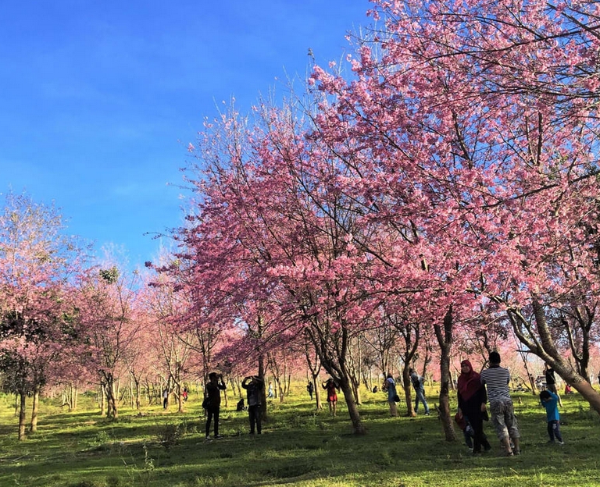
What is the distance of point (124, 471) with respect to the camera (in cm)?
891

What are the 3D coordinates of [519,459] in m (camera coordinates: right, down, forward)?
(3.53, 3.47, 7.71)

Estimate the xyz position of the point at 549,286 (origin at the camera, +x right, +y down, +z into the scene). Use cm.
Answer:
(425, 73, 821)

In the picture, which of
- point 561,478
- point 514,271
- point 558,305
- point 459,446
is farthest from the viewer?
point 558,305

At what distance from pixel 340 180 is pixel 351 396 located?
6211 millimetres

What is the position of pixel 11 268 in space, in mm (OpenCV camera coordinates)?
(-12974, 1143, 21083)

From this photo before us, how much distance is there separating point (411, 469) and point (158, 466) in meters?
5.02

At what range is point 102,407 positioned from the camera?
107 feet

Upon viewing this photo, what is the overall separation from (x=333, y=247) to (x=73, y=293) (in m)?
18.8

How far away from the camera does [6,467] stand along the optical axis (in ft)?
36.3

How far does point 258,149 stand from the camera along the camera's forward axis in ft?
41.1

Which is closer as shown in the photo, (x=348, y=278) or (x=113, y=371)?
(x=348, y=278)

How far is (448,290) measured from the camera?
791 centimetres

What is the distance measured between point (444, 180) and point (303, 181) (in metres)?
4.87

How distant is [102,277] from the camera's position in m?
28.6

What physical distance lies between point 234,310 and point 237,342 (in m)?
1.66

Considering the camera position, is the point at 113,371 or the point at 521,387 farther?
the point at 521,387

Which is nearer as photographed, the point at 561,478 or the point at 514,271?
the point at 561,478

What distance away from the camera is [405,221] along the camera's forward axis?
10.1 meters

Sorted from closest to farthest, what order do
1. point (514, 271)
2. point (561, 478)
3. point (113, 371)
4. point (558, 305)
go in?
point (561, 478) < point (514, 271) < point (558, 305) < point (113, 371)

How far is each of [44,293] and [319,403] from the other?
1421cm

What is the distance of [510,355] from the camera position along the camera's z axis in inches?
1909

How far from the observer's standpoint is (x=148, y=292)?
30.7 meters
